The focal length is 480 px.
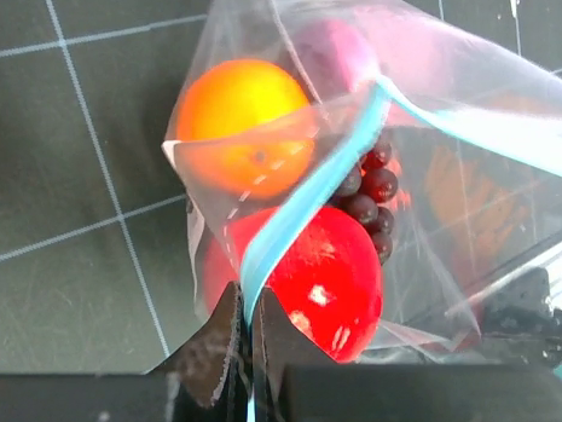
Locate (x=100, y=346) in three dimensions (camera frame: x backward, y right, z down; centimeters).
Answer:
(-30.1, -11.8, 8.9)

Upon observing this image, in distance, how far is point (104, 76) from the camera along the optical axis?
28.9 centimetres

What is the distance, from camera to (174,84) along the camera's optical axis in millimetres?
313

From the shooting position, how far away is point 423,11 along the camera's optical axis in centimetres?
42.0

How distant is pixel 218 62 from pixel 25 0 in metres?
0.116

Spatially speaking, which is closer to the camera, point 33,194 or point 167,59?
point 33,194

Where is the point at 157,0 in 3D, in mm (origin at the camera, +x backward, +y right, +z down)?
(-302, -78, -132)

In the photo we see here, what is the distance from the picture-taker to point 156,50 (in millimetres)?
305

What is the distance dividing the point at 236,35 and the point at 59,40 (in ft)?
0.366

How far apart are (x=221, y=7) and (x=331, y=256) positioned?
0.212m

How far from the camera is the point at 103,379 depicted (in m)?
0.033

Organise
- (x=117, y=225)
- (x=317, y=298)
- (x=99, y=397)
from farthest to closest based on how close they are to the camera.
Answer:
1. (x=117, y=225)
2. (x=317, y=298)
3. (x=99, y=397)

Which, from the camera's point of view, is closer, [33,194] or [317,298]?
[317,298]

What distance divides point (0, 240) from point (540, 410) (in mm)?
296

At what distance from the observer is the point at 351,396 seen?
0.106 feet

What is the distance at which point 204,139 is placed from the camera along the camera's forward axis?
0.807ft

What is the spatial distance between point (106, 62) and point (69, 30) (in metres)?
0.026

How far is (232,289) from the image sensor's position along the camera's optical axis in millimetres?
132

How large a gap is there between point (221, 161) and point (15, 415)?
0.715 feet

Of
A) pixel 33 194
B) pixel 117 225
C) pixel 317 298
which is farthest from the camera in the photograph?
pixel 117 225

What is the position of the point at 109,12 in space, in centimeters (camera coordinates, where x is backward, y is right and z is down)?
(-28.8, -10.4, -12.0)

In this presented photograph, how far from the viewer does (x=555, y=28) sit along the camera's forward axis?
1.694 ft

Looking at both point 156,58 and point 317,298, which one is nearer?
point 317,298
